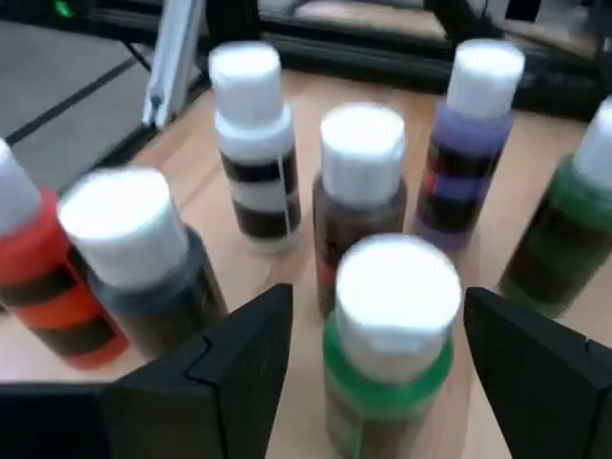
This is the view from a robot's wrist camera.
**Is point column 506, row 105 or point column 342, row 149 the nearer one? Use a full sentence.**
Of point column 506, row 105 and point column 342, row 149, the camera is closer to point column 342, row 149.

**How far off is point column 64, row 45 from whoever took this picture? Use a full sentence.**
In this image, the depth of point column 64, row 45 is roughly 240.1cm.

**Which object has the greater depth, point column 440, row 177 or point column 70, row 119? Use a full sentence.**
Of point column 440, row 177 and point column 70, row 119, the more distant from the viewpoint is point column 70, row 119.

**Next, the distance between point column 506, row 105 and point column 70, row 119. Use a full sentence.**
Point column 506, row 105 and point column 70, row 119 are 207.4cm apart.

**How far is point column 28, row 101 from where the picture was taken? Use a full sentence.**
The distance between the lens and point column 28, row 101 is 199.2cm.

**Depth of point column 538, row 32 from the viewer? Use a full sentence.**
The estimated depth of point column 538, row 32 from the camera is 39.7cm.

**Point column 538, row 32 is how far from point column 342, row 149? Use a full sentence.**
In the real scene, point column 342, row 149 and point column 538, row 32 are separated by 39.5cm, point to point.

